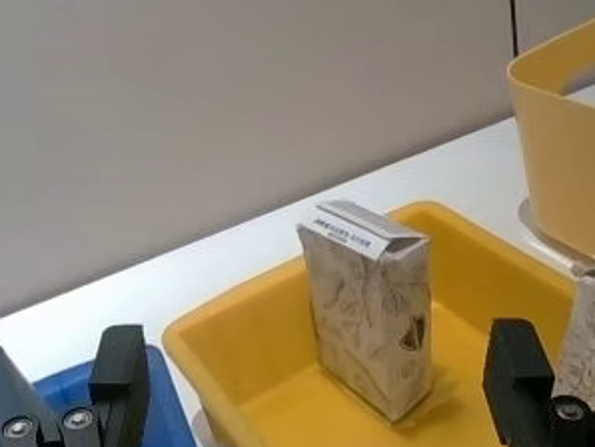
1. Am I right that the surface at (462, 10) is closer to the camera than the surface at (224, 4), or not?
Nope.
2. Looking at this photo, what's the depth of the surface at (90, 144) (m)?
0.556 meters.
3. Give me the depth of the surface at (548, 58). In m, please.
0.532 meters.
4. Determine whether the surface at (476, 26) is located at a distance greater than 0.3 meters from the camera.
Yep.
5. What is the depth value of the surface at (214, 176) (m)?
0.615 meters.
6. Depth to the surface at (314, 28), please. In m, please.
0.610 meters.
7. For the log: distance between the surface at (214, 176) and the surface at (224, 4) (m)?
0.129 meters.
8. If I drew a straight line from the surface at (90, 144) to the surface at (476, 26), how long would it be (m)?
0.347 meters.
